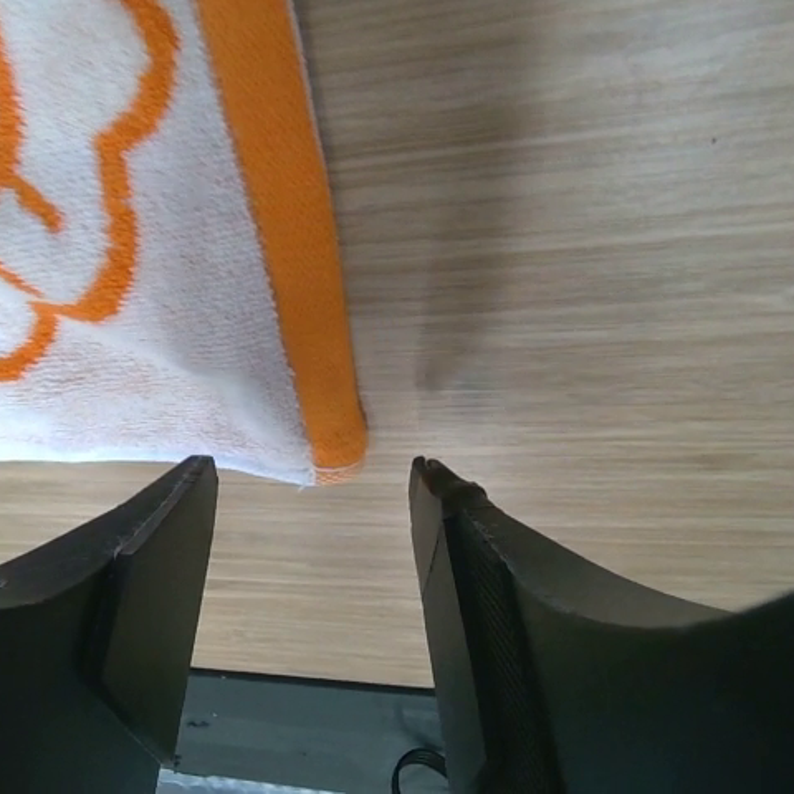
Could you estimate how far the orange-print towel at pixel (63,247) is from the fingertips of the gripper?
A. 5 centimeters
B. 8 centimeters
C. 20 centimeters
D. 12 centimeters
B
